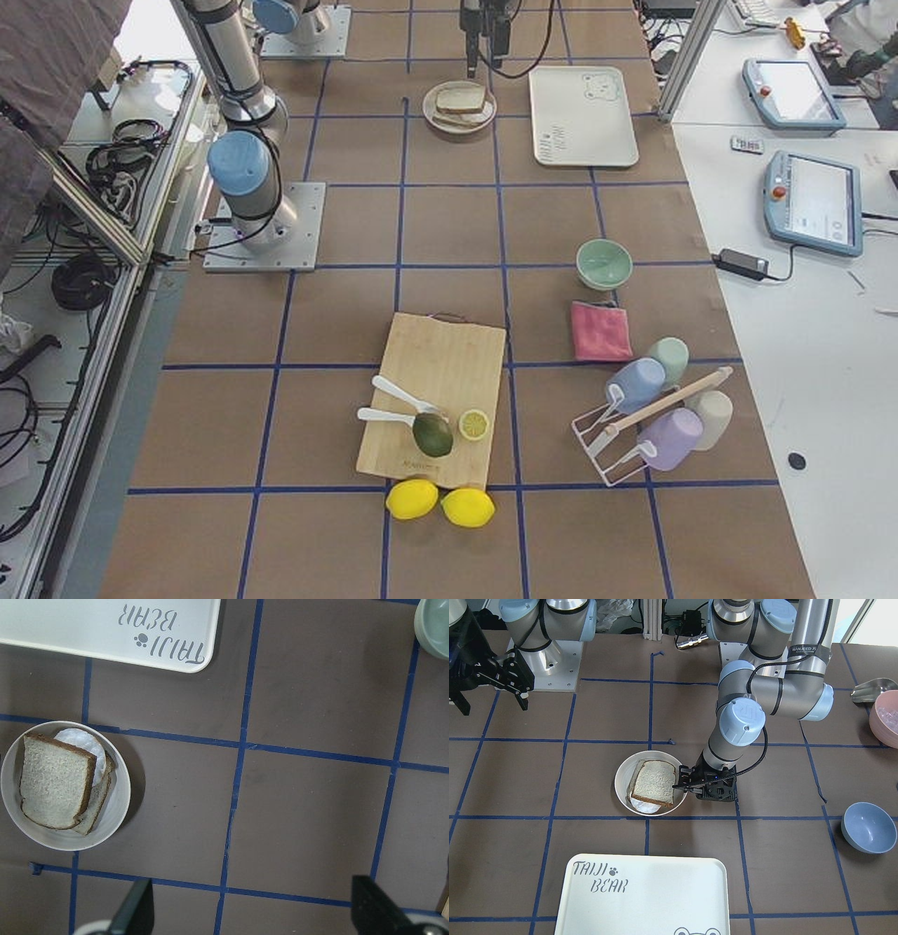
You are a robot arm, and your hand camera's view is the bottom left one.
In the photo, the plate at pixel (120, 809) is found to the left of the gripper.
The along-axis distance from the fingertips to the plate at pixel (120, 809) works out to 0.335 metres.
